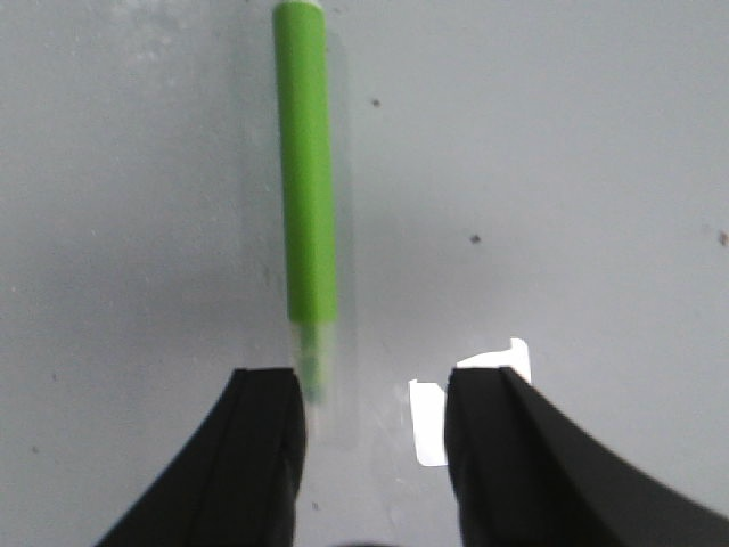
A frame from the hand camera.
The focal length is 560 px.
- Report the depth value at pixel (524,116).
- 18.7 centimetres
- What's the distance to pixel (256,158) from the camera position?
- 18.6 centimetres
- Would you say pixel (95,489) lies more than 9.3 centimetres from where the camera is? Reply YES or NO.
- YES
- What's the camera's distance to pixel (471,47)?
- 18.6 centimetres
- How far does pixel (147,426) sit from pixel (508,132)?
- 15.5 centimetres
- Kindly provide the distance between pixel (471,47) and pixel (256,158).
- 8.0 centimetres
- Depth reading at pixel (663,243)?
- 19.0 centimetres
